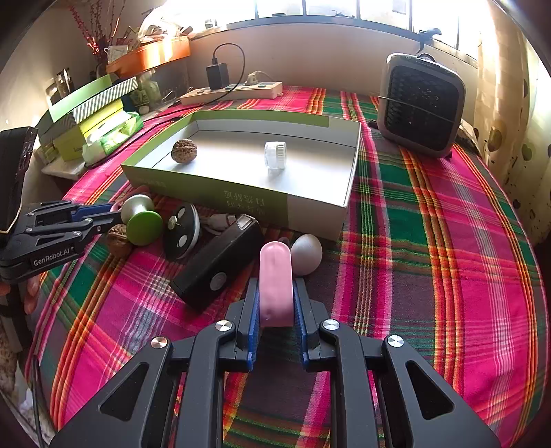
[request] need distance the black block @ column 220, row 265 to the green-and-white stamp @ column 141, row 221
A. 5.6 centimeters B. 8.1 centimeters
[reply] B
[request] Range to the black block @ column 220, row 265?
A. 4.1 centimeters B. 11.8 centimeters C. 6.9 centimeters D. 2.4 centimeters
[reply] B
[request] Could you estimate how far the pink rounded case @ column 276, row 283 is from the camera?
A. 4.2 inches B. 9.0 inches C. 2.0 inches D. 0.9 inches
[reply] A
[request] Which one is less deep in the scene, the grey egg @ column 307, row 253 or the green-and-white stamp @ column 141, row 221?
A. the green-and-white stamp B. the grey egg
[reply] B
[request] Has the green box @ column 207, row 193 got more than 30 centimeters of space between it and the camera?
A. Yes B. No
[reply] B
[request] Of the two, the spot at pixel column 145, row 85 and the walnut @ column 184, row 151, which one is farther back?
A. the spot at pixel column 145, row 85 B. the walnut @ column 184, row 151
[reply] A
